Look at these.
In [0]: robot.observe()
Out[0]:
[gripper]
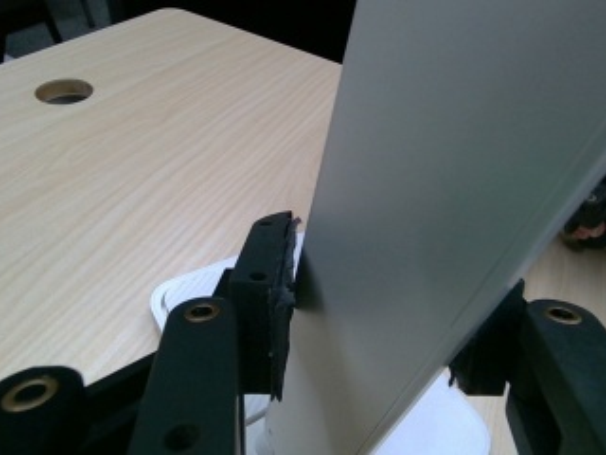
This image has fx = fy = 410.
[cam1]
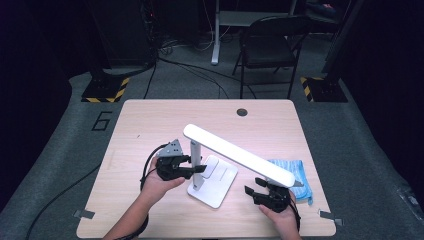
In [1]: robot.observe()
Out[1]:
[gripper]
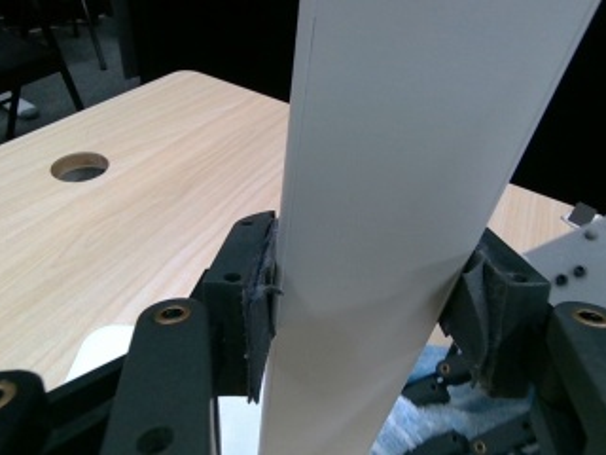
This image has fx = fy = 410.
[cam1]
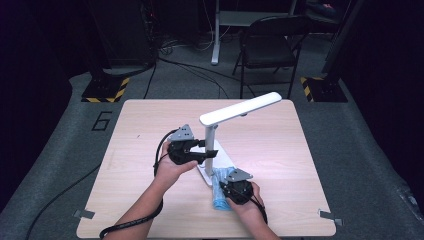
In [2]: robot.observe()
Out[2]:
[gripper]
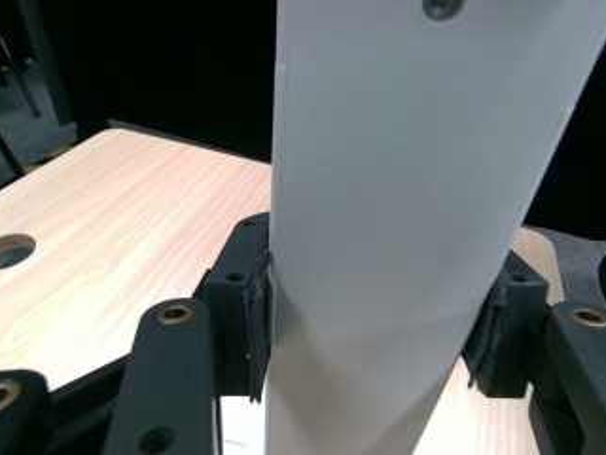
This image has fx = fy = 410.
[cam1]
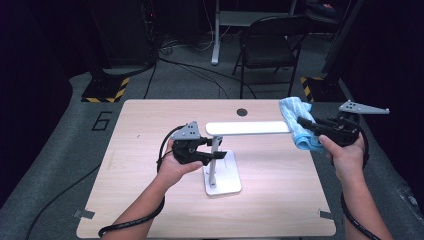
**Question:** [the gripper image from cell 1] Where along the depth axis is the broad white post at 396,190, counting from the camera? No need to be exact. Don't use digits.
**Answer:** three inches

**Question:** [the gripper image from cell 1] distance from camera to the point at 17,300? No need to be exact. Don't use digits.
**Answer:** eleven inches

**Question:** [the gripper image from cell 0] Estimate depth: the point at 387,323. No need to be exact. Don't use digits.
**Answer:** three inches

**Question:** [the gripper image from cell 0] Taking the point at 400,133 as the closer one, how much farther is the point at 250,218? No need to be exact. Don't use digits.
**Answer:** ten inches

